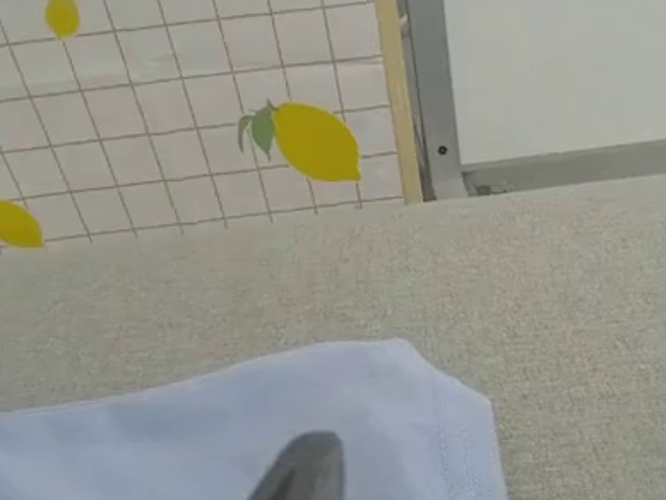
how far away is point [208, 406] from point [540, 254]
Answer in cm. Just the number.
15.5
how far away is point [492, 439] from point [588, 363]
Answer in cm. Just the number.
5.0
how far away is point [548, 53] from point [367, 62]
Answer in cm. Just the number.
28.9
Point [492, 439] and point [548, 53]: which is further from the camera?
point [548, 53]
